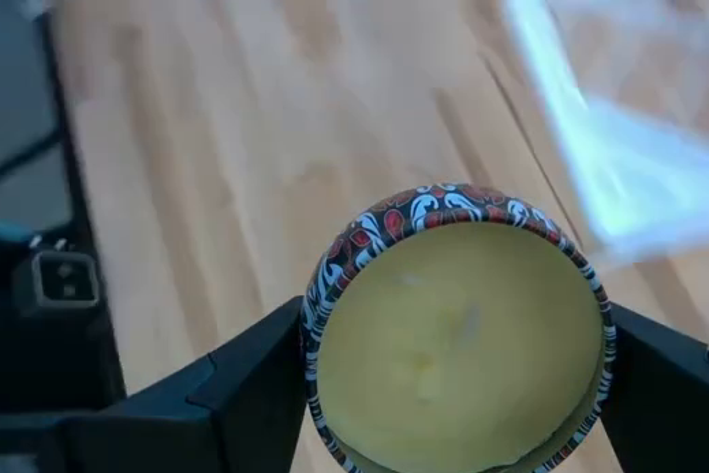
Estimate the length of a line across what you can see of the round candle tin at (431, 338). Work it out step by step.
True size ≈ 6.1 cm
Edges: (302, 338), (615, 338)
Size in pixels = 615 − 302 = 313 px
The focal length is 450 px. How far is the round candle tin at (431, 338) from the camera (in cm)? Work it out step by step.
Depth = focal length × true size / size in pixels = 450 × 6.1 / 313 = 8.8 cm
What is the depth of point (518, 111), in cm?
30.5
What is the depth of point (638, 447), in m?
0.08
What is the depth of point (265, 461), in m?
0.07
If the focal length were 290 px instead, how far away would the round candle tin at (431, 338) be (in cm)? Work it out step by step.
Depth = focal length × true size / size in pixels = 290 × 6.1 / 313 = 5.7 cm
